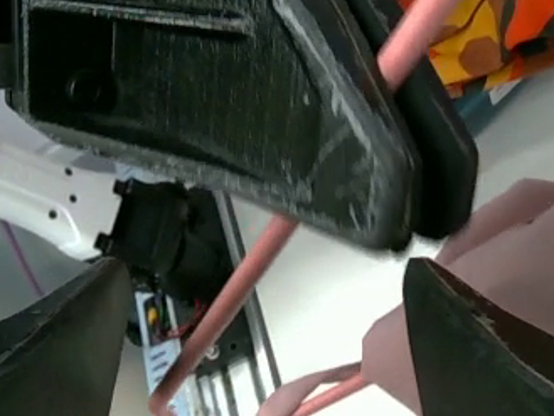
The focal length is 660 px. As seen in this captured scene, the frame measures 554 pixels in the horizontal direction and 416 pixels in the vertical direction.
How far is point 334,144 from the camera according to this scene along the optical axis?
0.264 ft

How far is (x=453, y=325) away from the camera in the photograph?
0.113 meters

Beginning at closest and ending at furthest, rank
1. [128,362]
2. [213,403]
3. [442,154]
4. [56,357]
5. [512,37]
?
[442,154] < [56,357] < [512,37] < [213,403] < [128,362]

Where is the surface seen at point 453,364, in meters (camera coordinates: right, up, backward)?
(0.030, -0.027, -0.113)

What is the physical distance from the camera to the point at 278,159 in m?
0.090

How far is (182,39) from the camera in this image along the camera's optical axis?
0.104 metres

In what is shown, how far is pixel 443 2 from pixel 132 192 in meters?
0.483

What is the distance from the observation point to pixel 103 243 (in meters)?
0.524

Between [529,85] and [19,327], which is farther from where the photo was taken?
[529,85]

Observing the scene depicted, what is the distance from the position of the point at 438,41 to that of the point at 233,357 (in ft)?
1.065

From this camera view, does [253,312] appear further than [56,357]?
Yes

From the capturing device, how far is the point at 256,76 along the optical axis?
0.091m

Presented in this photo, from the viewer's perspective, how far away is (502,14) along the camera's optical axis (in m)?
0.424

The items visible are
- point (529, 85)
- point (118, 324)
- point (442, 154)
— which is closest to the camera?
point (442, 154)

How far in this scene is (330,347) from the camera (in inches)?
21.88

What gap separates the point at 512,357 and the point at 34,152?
0.469 m

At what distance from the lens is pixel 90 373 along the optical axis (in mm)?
121

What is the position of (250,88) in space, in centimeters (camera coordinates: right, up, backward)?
(-0.4, 1.7, -9.3)

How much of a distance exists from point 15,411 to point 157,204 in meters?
0.467

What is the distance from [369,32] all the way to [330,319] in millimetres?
497

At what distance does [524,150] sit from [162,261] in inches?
12.26

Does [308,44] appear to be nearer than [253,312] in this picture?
Yes

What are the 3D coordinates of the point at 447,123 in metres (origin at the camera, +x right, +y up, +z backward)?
(0.021, 0.010, -0.079)
